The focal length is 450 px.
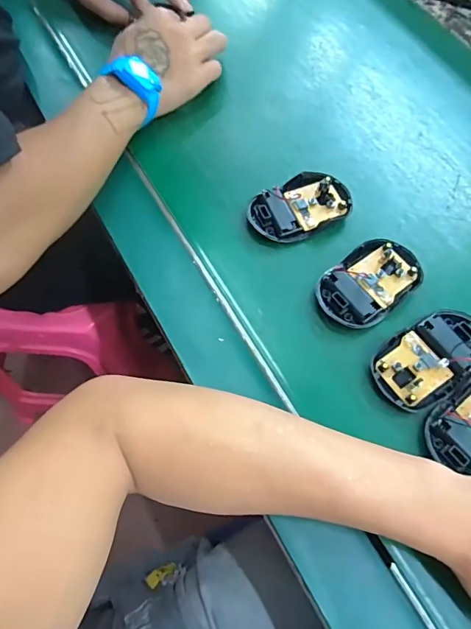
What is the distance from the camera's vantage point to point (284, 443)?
271 mm

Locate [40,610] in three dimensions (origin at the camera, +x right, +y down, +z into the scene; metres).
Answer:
(-0.081, 0.123, 0.186)

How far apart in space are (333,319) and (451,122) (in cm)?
27.4

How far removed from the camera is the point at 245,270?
1.344 ft

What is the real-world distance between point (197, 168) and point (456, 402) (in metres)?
0.308

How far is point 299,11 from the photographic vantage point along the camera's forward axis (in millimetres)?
542

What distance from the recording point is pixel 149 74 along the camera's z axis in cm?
40.8

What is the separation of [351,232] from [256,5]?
13.41 inches

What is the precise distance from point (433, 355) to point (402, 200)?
0.162 m

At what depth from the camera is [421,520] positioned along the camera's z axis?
0.255 metres

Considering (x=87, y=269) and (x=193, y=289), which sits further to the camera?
(x=87, y=269)

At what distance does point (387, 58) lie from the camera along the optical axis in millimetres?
510

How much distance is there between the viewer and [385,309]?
0.368 m

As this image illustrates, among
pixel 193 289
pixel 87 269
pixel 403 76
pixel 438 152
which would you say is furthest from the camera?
pixel 87 269

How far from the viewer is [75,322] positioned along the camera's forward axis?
674 mm

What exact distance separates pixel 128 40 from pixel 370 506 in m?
0.446

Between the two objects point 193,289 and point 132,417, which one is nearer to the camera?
point 132,417

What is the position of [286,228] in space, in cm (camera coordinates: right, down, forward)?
(4.5, -7.5, 39.4)

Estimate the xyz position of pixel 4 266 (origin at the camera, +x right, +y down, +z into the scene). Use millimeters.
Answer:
(-162, -33, 314)

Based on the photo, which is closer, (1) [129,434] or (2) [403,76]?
(1) [129,434]

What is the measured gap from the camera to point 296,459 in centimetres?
27.0

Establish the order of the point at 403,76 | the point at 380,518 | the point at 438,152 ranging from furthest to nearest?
the point at 403,76 → the point at 438,152 → the point at 380,518

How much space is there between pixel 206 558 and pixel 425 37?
629 mm
